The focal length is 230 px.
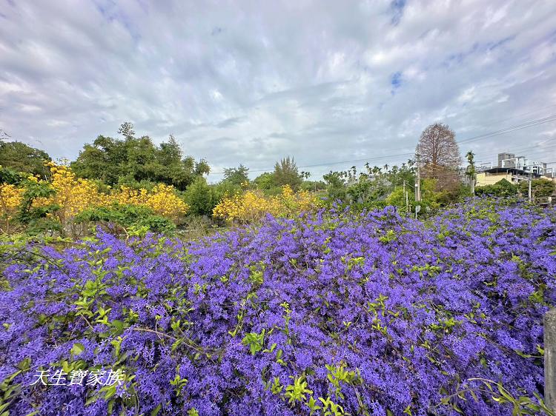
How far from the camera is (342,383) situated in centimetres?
112

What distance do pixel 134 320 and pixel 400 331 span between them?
4.83 ft

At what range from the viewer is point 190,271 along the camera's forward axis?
4.88ft

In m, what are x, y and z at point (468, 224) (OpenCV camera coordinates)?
(2.31, 0.20, 2.82)

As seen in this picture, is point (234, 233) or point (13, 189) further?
point (13, 189)

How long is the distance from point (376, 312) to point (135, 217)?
5620mm

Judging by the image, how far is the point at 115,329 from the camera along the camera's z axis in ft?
3.48

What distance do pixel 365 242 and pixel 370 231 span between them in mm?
301

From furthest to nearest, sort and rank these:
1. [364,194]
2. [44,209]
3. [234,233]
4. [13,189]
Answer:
[364,194]
[13,189]
[44,209]
[234,233]

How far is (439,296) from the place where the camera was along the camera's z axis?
160 cm

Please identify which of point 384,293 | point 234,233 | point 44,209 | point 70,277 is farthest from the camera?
point 44,209

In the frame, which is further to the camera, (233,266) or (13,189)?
(13,189)

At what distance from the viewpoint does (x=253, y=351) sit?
3.64ft

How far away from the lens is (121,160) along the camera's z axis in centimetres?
1877

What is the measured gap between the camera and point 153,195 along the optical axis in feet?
35.0

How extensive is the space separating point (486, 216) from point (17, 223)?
24.1ft

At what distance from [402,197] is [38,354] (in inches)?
550

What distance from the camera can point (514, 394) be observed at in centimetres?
123

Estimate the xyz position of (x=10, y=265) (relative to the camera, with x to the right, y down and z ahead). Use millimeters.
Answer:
(-1471, 315, 1274)

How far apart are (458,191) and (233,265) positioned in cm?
2579

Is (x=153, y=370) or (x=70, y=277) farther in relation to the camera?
(x=70, y=277)

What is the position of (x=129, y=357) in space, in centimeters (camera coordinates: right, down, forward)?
(-66, 67, 103)

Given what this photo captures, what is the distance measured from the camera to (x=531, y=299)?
5.05 feet
